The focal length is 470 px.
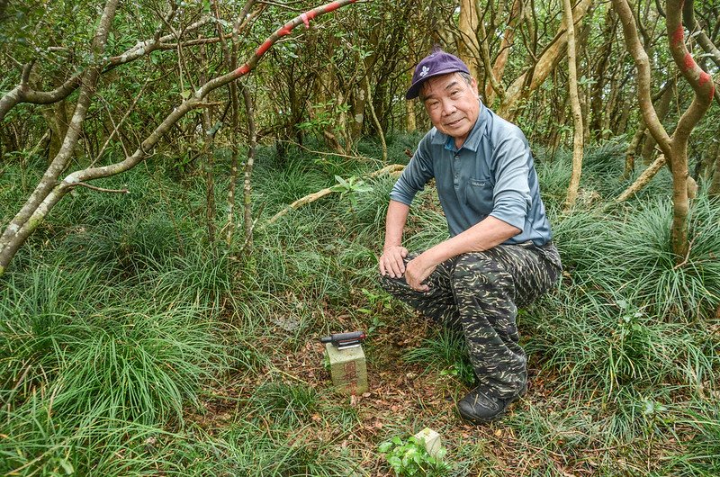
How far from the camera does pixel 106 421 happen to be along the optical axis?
2096 millimetres

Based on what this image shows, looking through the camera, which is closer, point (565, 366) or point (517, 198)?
point (517, 198)

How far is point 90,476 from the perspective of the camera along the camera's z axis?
5.79 feet

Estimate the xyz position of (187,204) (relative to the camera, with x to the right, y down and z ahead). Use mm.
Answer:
(-1273, -249, 3502)

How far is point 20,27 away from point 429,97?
1.85 metres

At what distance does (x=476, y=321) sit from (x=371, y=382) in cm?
85

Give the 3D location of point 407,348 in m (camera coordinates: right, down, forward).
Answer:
(0.30, 0.71, 3.04)

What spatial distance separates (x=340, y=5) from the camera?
2.48 meters

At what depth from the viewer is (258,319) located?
3104mm

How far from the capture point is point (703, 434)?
2119 millimetres

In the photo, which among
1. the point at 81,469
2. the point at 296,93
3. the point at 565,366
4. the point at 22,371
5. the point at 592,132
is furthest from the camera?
the point at 592,132

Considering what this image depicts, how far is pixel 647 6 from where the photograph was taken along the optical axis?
17.8 ft

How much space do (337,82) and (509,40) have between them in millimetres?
1899

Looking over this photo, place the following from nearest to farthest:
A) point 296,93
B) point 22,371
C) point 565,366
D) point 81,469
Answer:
point 81,469 < point 22,371 < point 565,366 < point 296,93

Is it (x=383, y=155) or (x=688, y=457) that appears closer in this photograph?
(x=688, y=457)

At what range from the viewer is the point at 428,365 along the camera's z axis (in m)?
2.83

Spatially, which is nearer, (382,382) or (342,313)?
(382,382)

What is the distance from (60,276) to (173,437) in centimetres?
138

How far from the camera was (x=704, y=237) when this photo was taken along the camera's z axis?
3.02 m

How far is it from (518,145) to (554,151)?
375 cm

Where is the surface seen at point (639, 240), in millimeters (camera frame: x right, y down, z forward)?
(1885, 15, 3197)

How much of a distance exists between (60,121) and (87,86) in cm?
197

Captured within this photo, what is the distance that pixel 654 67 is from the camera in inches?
260
